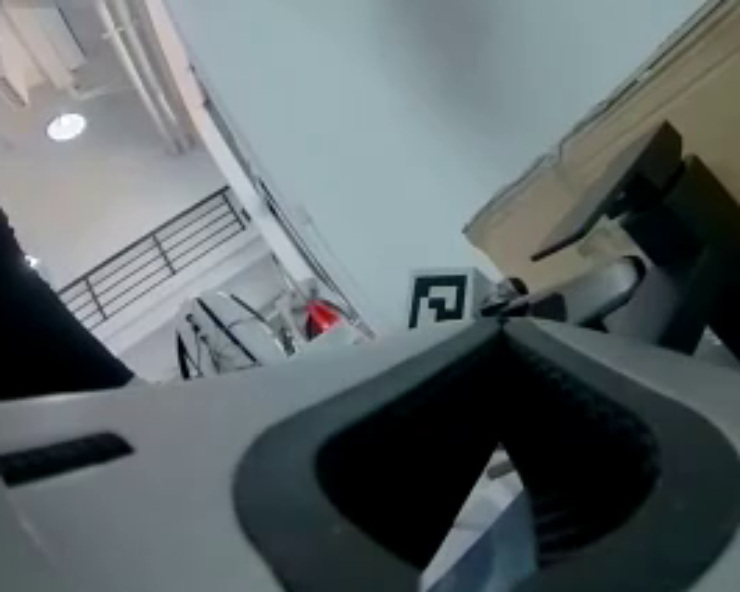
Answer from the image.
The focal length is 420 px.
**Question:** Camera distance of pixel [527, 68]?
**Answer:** 32.3 cm

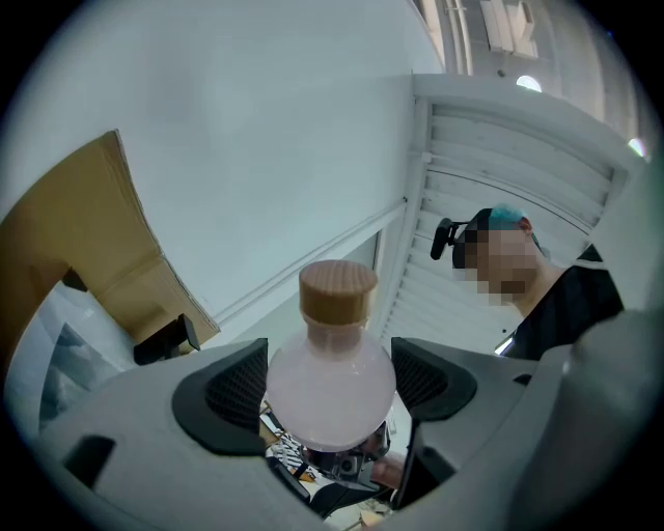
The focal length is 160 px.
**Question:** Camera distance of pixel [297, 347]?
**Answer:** 7.0 cm

